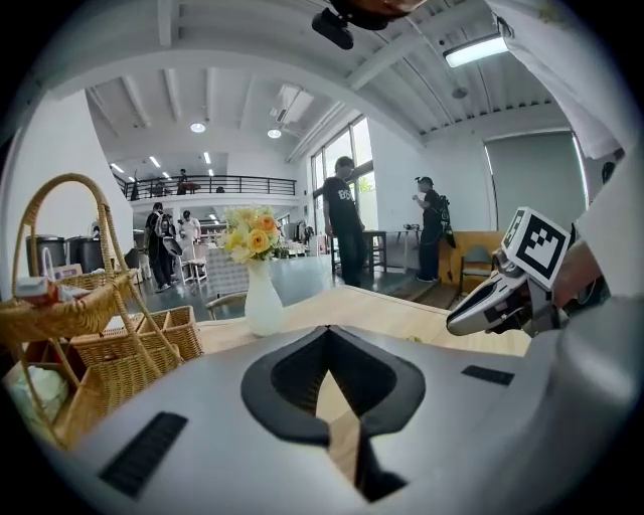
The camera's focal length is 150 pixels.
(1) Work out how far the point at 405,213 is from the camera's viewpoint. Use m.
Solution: 2.80 m
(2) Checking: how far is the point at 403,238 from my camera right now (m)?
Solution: 2.78 m
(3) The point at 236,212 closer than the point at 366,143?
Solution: Yes
